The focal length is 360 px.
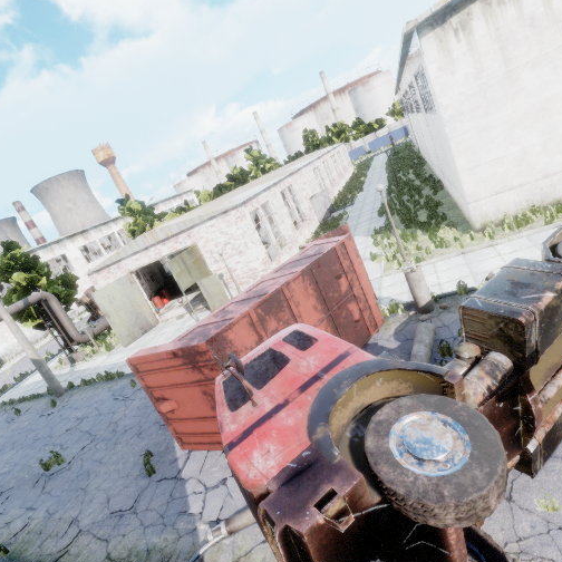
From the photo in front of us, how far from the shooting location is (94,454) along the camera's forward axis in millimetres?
11542

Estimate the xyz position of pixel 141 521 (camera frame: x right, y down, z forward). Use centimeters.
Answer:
(-324, 553, 798)

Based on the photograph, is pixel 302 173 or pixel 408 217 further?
pixel 302 173

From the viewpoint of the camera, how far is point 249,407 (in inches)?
186

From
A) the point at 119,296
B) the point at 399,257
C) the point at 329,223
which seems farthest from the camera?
the point at 329,223

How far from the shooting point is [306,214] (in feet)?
95.3

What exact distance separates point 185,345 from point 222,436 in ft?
12.4

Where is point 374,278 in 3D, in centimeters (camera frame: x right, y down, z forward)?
(382, -11, 1519)

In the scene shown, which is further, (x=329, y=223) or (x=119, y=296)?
(x=329, y=223)

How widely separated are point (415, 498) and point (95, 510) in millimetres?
9247

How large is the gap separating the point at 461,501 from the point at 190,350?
19.3ft

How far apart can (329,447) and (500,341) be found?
9.07ft

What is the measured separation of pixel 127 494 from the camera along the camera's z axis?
8968 millimetres

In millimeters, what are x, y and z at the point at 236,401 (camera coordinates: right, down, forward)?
(-768, 2057, 6020)

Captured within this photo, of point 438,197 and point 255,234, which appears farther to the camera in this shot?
point 438,197

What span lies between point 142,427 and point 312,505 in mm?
10321

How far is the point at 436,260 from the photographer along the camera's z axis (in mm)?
14217

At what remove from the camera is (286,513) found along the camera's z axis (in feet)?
11.0

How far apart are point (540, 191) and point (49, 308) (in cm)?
2761

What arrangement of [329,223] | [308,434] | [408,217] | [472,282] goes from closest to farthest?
[308,434] → [472,282] → [408,217] → [329,223]

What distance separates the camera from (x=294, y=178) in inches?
1149

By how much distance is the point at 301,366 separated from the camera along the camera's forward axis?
512 centimetres

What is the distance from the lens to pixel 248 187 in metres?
28.1
